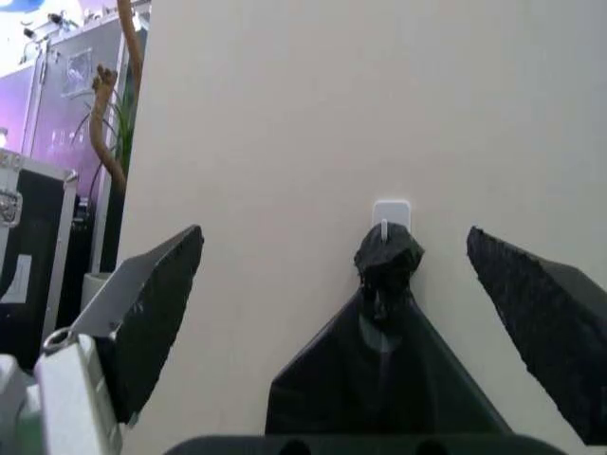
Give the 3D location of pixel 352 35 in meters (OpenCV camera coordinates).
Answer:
(0.082, -0.227, 0.477)

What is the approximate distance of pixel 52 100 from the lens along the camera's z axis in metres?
1.71

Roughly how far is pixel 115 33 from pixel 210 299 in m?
1.49

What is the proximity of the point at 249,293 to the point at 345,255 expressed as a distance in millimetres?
169

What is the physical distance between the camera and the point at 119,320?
0.07m

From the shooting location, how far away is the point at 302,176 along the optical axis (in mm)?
487

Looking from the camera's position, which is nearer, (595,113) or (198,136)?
(595,113)

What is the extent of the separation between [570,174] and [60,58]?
7.552 ft

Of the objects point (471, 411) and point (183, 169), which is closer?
point (471, 411)

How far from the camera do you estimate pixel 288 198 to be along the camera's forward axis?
0.49m

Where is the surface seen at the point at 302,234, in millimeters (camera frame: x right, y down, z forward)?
(4, 5, 473)

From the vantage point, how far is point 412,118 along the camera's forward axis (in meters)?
0.42

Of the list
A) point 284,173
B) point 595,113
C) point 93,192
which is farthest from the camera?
point 93,192

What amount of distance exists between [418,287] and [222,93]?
0.44 m

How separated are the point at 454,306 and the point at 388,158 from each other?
16.6cm

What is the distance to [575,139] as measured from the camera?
0.33 metres

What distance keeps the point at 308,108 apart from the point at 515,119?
0.922 feet

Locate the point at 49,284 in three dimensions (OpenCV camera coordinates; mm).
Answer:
(-812, 132, 995)

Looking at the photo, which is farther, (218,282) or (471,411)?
(218,282)

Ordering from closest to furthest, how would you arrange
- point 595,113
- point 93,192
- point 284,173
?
point 595,113
point 284,173
point 93,192

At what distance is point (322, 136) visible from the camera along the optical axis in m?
0.48

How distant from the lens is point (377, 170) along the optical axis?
43.1 cm

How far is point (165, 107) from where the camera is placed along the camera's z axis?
2.205 ft
